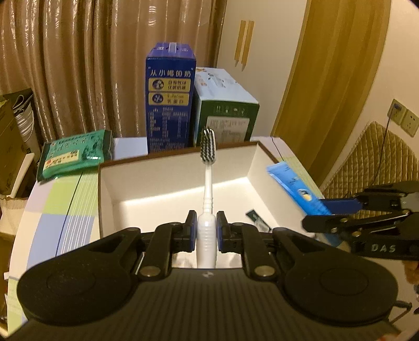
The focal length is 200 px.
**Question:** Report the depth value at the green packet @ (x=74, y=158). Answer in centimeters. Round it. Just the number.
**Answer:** 40

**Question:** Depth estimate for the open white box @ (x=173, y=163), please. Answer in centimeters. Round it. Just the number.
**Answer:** 38

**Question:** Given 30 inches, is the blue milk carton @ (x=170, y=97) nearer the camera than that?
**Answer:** yep

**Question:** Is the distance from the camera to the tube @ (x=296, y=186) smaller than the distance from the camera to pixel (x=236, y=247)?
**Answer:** nope

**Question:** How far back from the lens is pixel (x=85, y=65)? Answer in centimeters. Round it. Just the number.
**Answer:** 97

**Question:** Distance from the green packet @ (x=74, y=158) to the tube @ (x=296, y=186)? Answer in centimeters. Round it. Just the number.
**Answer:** 48

